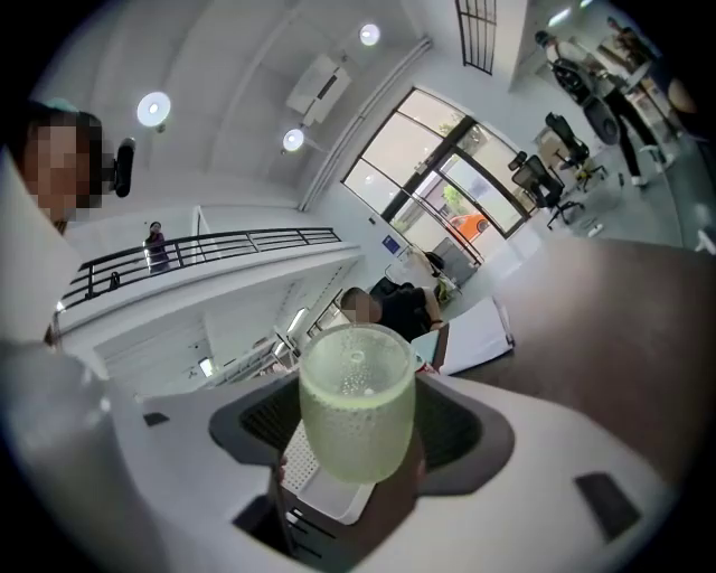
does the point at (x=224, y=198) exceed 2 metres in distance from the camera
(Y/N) Y
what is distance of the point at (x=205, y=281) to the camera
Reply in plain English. About 1.64 metres.
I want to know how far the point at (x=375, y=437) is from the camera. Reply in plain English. 0.08 metres from the camera.
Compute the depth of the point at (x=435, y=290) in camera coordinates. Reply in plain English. Close to 3.24 metres.
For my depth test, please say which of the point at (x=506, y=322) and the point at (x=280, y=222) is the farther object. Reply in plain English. The point at (x=280, y=222) is further away.
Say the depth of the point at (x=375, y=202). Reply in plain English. That's 4.09 metres.
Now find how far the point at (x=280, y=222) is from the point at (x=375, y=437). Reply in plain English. I get 4.40 metres.
